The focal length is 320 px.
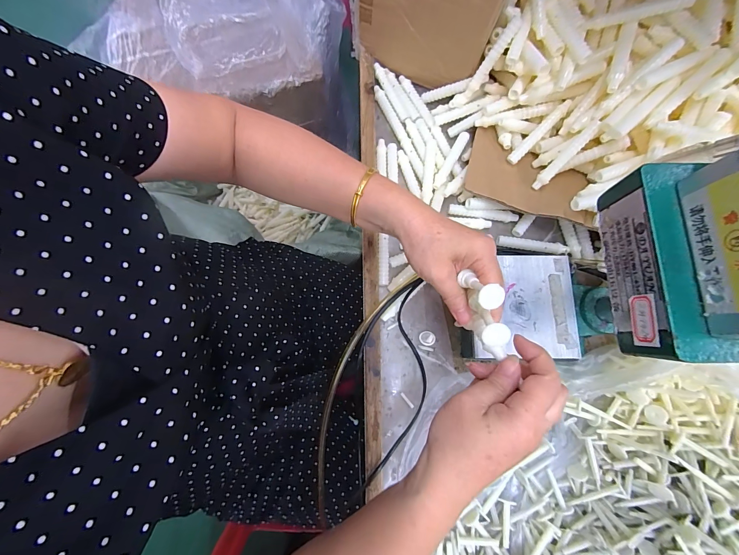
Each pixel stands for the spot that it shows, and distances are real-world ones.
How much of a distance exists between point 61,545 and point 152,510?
3.7 centimetres

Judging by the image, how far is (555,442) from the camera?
0.372 m

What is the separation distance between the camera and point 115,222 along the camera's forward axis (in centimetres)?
18.2

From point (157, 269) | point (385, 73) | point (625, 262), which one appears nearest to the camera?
point (625, 262)

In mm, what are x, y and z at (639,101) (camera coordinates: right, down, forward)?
(294, -192, 347)

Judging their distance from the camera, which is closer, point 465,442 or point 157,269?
point 157,269

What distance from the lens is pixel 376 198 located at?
0.931ft

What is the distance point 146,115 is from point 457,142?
36.6cm

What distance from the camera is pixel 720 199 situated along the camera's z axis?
133 mm

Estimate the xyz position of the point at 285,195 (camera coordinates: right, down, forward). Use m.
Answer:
(-0.086, -0.085, 0.328)

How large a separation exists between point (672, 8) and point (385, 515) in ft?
1.797

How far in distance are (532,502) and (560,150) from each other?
419 millimetres

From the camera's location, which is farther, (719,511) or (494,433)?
(719,511)

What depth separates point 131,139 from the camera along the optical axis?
0.220 m

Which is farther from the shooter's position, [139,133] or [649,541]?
[649,541]

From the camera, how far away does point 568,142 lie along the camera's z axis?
0.394 m

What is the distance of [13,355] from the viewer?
0.163 metres

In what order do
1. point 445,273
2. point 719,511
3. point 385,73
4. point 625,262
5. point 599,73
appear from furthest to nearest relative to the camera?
point 385,73 → point 599,73 → point 719,511 → point 445,273 → point 625,262

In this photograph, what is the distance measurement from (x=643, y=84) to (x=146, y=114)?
472 millimetres

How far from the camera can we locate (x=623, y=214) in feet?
0.543

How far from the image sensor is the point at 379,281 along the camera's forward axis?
0.411m

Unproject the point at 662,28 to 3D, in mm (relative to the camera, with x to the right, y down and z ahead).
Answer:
(316, -268, 343)

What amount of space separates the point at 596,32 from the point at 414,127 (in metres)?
0.226
